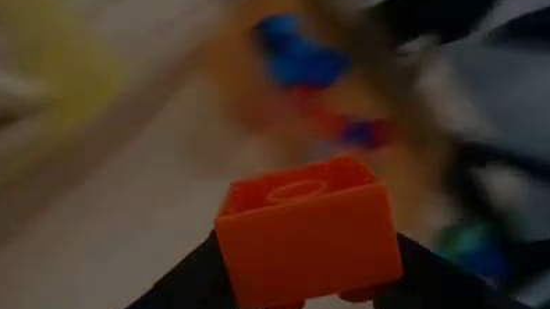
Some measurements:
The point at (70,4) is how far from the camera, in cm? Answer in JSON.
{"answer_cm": 33.6}
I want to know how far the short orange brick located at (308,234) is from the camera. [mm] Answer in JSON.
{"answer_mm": 82}
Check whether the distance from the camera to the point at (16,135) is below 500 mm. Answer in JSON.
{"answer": true}
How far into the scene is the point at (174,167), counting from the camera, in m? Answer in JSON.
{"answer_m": 0.351}
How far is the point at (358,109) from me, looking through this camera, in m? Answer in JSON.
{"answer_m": 0.519}
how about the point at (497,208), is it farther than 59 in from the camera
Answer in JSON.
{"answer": false}
